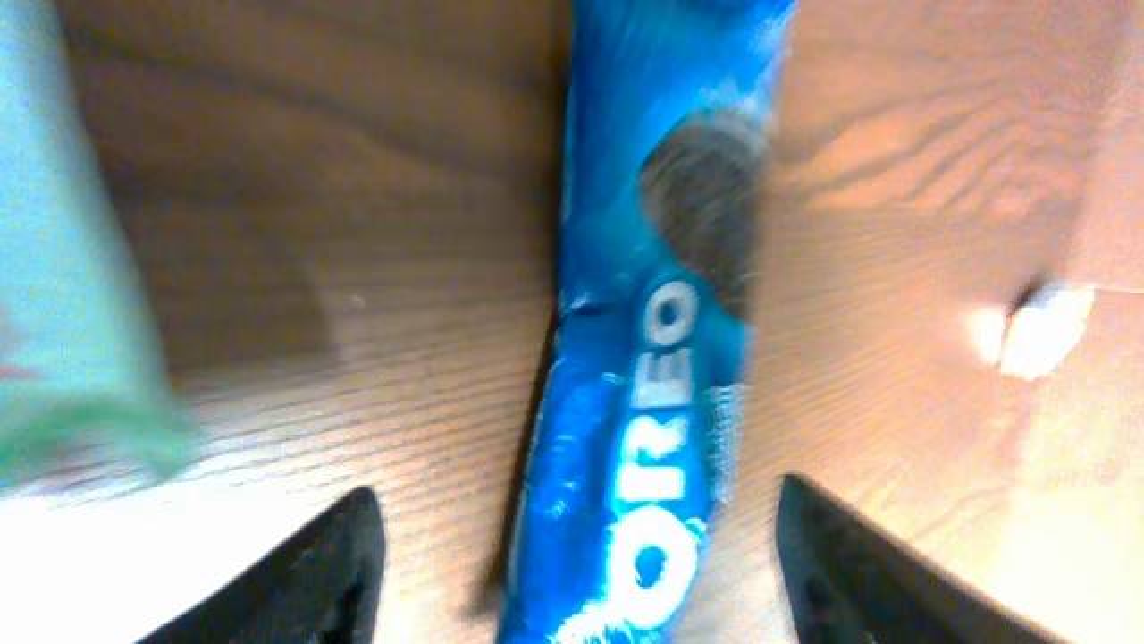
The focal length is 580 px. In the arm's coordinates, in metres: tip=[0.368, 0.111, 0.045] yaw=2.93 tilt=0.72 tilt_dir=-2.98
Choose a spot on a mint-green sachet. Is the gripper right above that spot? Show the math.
Mint-green sachet: pixel (84, 392)
Where the gripper would land: (411, 427)
Error right in the image ~ -0.060 m
Error up in the image ~ 0.020 m
Image right, in the arm's axes = (cos(yaw), sin(yaw)) = (cos(2.93), sin(2.93)) = (-0.978, 0.210)
Image up, in the arm's axes = (-sin(yaw), cos(yaw)) = (-0.210, -0.978)
Move = error right * image right + error up * image up = -0.060 * (-0.978, 0.210) + 0.020 * (-0.210, -0.978) = (0.054, -0.032) m
Target = tip + move = (0.368, 0.111) + (0.054, -0.032) = (0.422, 0.079) m
Length of the move = sqrt(0.054**2 + (-0.032)**2) = 0.063 m
Lined up (within 0.02 m)? 0.063 >= 0.02, so no
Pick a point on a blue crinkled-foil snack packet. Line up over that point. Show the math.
Blue crinkled-foil snack packet: pixel (676, 59)
Where the gripper would land: (411, 427)
Error right in the image ~ 0.055 m
Error up in the image ~ 0.086 m
Image right, in the arm's axes = (cos(yaw), sin(yaw)) = (cos(2.93), sin(2.93)) = (-0.978, 0.210)
Image up, in the arm's axes = (-sin(yaw), cos(yaw)) = (-0.210, -0.978)
Move = error right * image right + error up * image up = 0.055 * (-0.978, 0.210) + 0.086 * (-0.210, -0.978) = (-0.072, -0.073) m
Target = tip + move = (0.368, 0.111) + (-0.072, -0.073) = (0.296, 0.038) m
Length of the move = sqrt((-0.072)**2 + (-0.073)**2) = 0.103 m
Already lined up (within 0.02 m)? 0.103 >= 0.02, so no
